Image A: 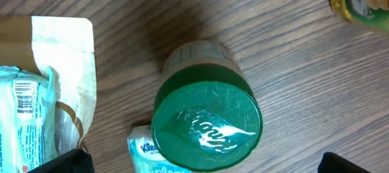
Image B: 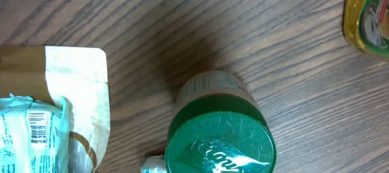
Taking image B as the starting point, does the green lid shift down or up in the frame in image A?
up
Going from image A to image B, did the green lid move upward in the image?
no
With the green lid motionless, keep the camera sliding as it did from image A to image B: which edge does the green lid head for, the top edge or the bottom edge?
the bottom edge
